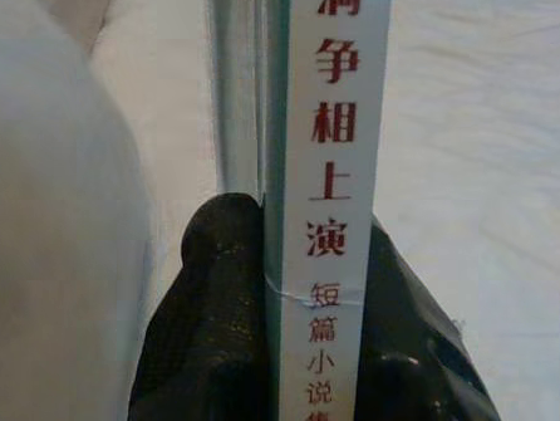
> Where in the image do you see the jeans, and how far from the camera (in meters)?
jeans not found
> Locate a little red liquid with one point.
not found
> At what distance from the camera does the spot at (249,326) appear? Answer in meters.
0.06 metres
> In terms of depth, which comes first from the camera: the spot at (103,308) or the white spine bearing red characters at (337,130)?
the white spine bearing red characters at (337,130)
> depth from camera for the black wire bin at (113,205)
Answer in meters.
no black wire bin in this image
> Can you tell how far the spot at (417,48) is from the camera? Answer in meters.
0.67 metres
